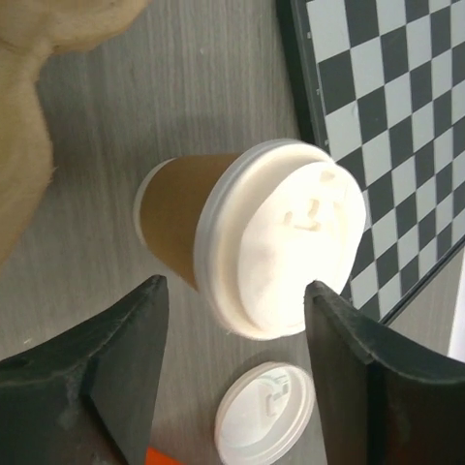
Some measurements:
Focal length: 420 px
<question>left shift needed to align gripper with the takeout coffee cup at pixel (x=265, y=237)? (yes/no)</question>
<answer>no</answer>
